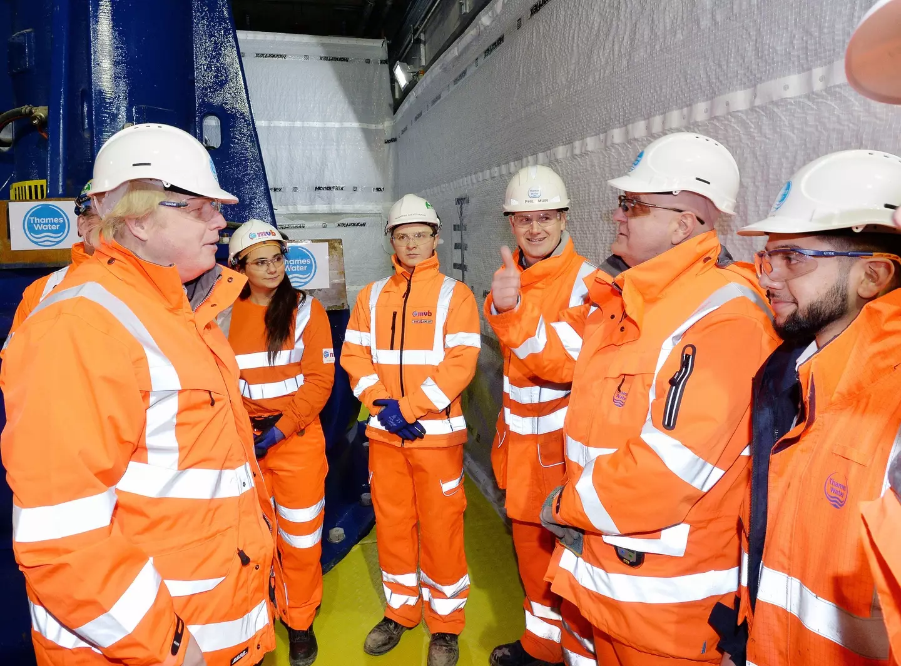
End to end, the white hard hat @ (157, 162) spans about 0.3 m.
